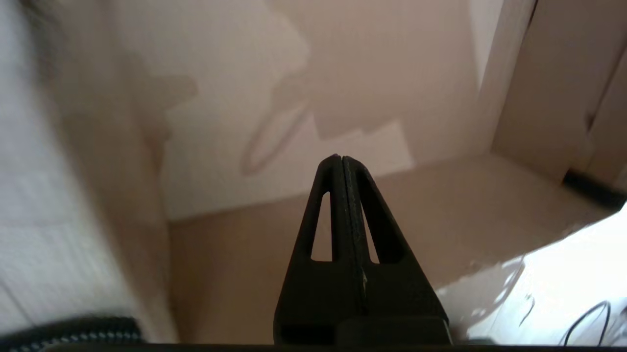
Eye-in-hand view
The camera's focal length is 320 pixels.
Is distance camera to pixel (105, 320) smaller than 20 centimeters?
no
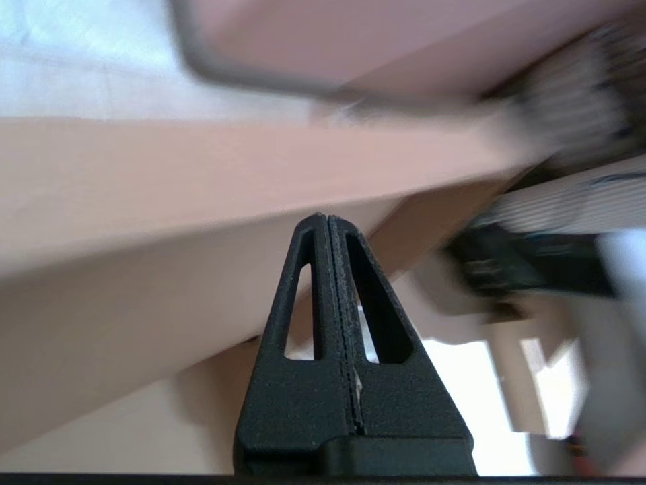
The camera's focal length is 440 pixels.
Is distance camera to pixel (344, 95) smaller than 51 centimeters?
no
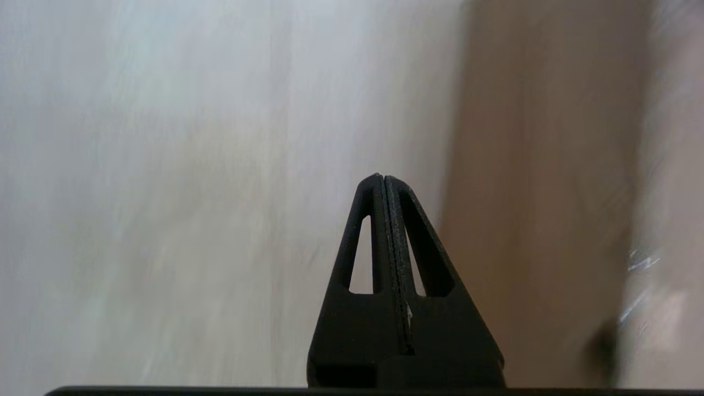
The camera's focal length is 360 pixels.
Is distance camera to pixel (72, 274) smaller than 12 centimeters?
no
